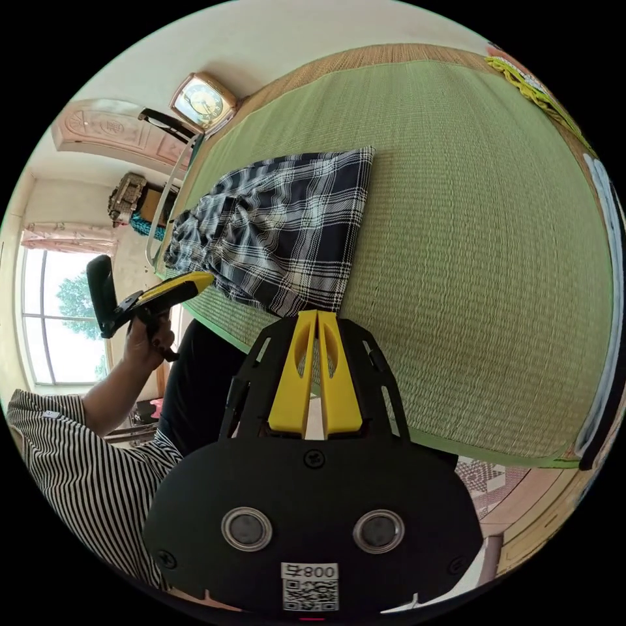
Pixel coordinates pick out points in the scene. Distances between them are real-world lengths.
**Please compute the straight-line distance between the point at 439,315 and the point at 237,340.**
Around 0.261 m.

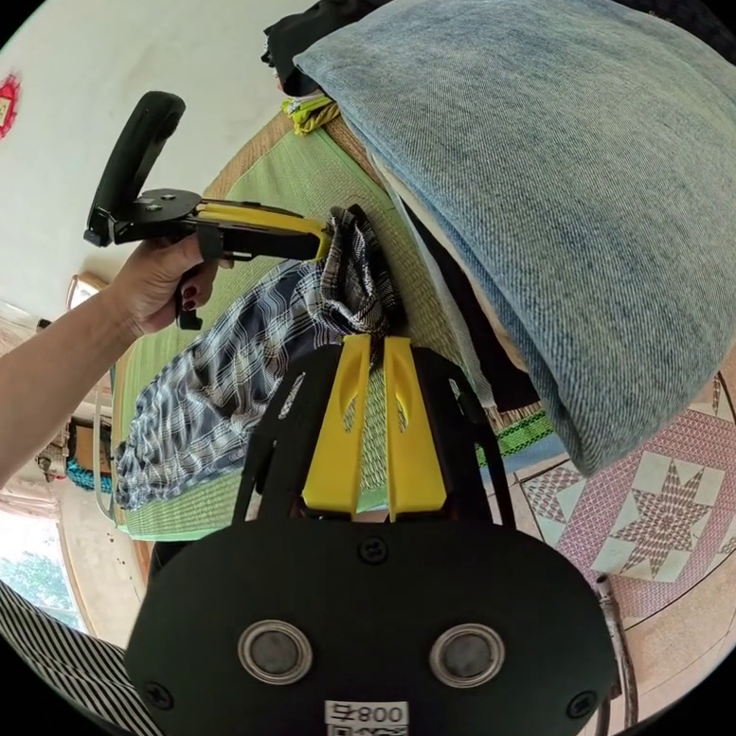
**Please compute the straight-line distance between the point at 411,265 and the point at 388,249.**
Around 0.036 m.

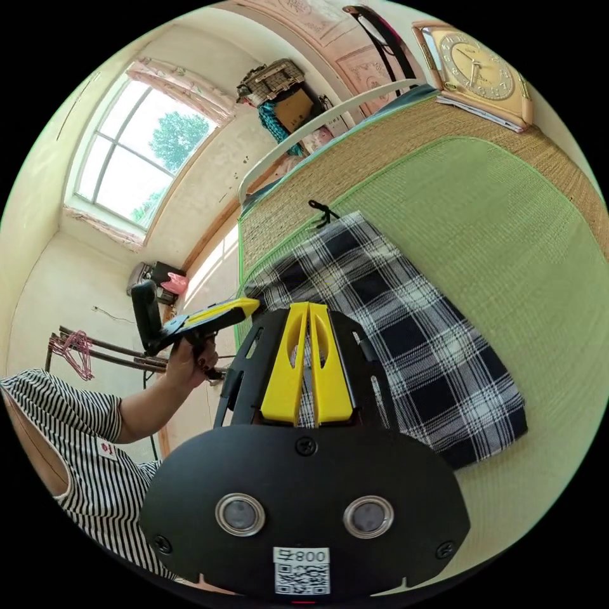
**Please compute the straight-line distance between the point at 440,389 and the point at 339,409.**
Around 0.109 m.

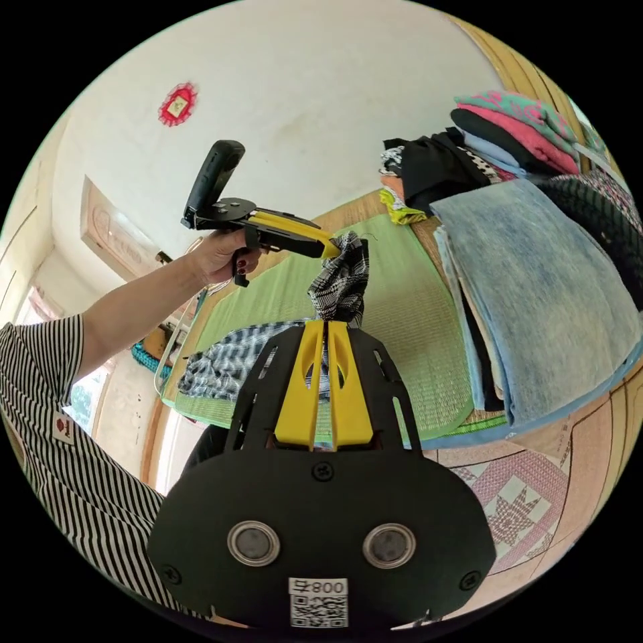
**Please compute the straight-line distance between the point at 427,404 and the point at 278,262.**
Around 0.832 m.

